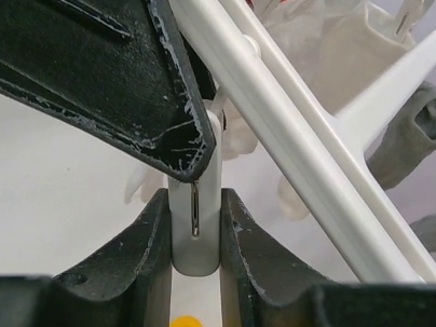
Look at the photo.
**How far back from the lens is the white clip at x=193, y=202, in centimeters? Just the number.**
12.0

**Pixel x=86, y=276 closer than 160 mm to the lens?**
yes

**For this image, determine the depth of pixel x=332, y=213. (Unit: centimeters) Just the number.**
10.7

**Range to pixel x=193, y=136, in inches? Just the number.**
3.9

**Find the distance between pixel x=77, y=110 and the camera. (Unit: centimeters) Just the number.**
9.6

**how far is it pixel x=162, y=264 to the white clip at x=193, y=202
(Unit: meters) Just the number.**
0.037

